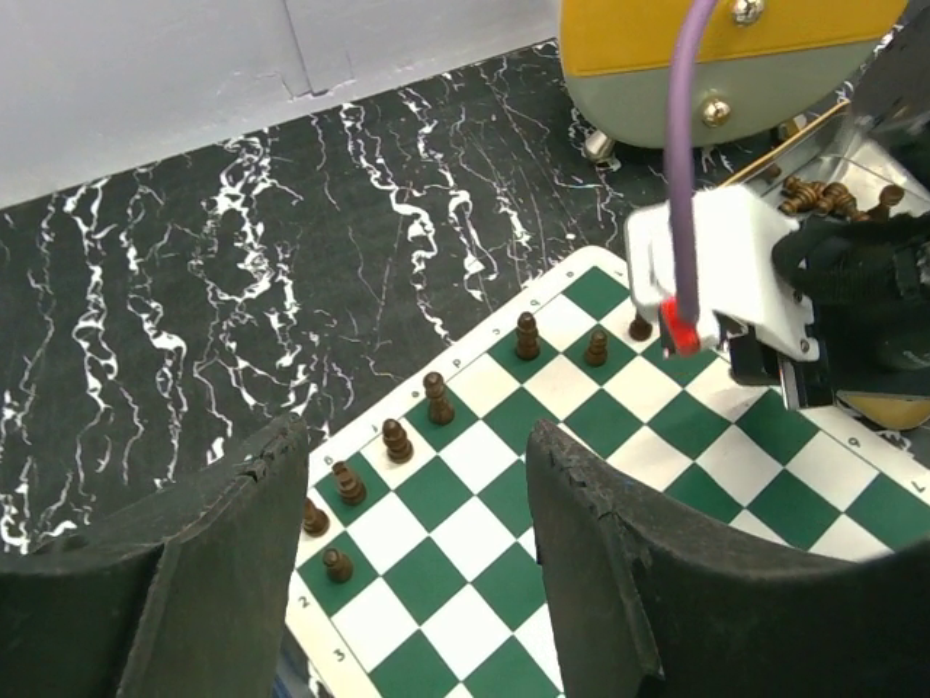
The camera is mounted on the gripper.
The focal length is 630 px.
For the fingers to line up with the board at x=433, y=626, the hand should shift 0.7 centimeters to the right.
